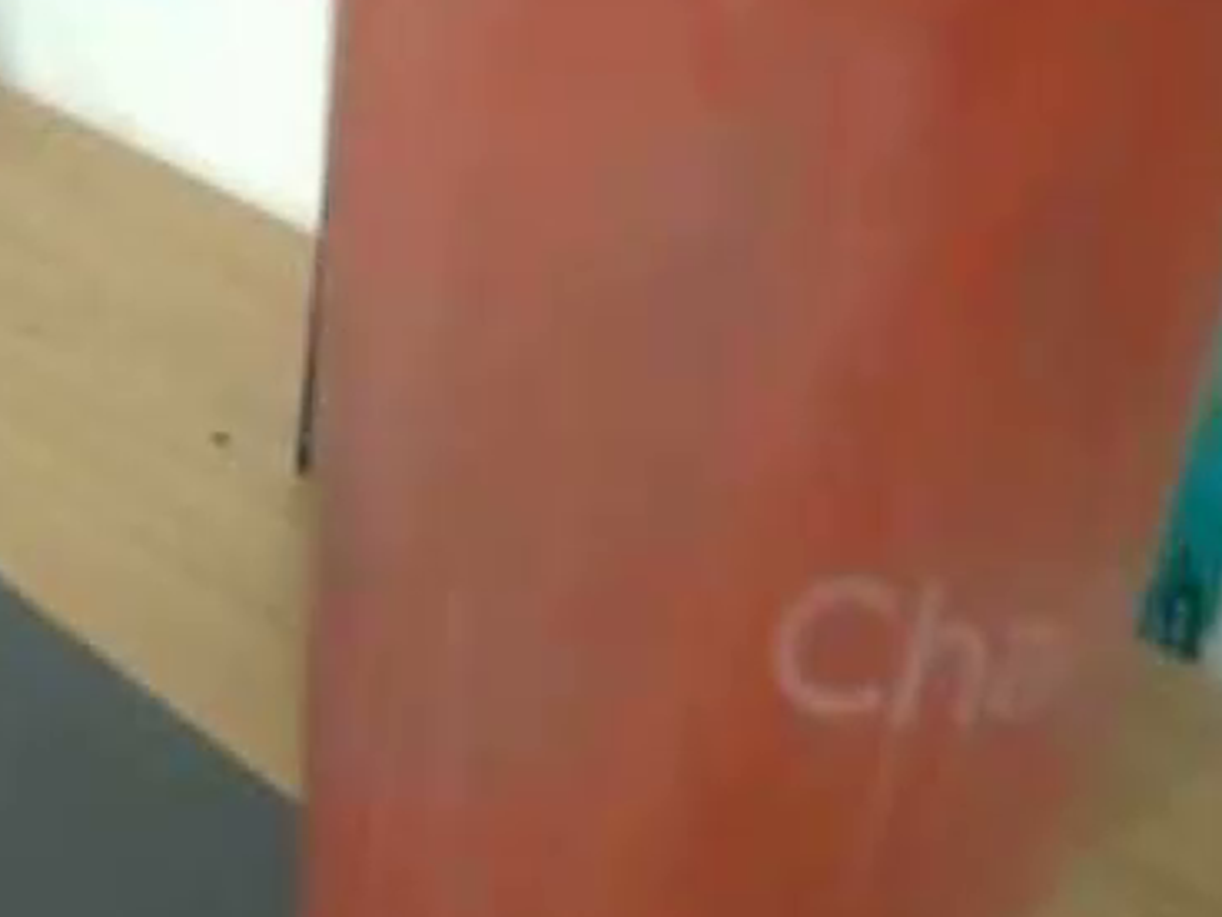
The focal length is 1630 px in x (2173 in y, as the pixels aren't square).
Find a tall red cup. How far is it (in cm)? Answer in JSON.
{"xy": [805, 117], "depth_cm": 10.4}
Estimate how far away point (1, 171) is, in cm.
67.4
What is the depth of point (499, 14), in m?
0.112
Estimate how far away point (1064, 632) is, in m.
0.117
